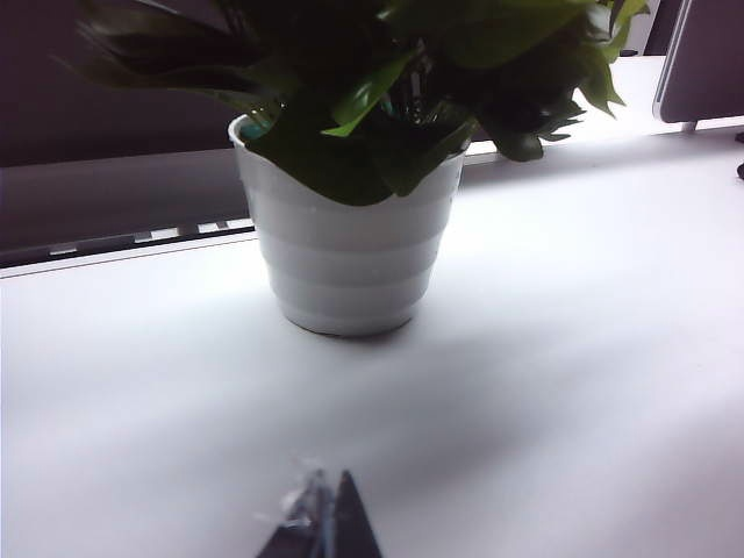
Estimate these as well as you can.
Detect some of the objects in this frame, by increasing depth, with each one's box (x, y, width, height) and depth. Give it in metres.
- green artificial plant: [77, 0, 571, 206]; 0.203 m
- white plant pot: [229, 116, 235, 220]; 0.340 m
- black monitor: [653, 0, 91, 122]; 0.871 m

